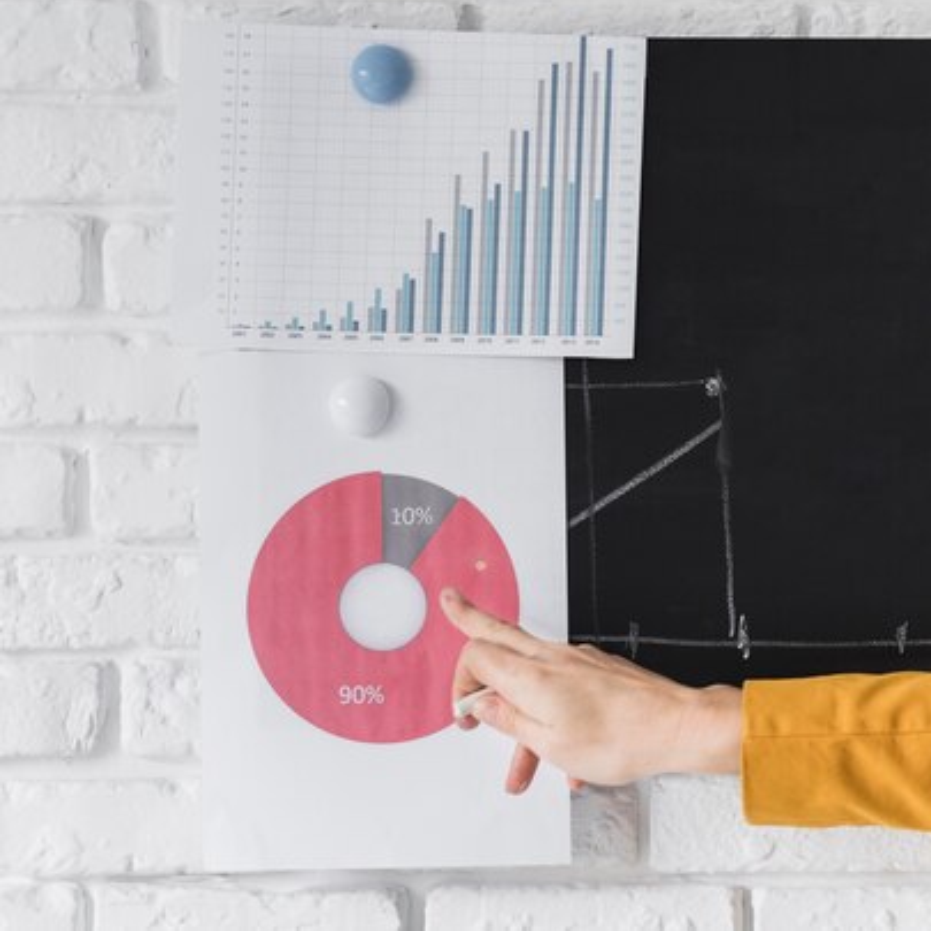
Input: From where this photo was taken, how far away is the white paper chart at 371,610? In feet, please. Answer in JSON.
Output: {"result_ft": 4.8}
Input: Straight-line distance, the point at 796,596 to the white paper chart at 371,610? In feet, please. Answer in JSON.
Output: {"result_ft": 0.9}
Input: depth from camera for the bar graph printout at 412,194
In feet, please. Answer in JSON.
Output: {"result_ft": 4.8}
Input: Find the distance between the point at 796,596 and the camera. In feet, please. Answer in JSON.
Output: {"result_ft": 4.8}
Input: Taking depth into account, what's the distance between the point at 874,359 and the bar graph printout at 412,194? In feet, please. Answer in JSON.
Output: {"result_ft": 1.0}
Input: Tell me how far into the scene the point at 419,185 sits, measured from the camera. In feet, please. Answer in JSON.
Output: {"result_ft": 4.8}
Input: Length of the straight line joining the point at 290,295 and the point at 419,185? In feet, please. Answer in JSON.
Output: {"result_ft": 0.4}
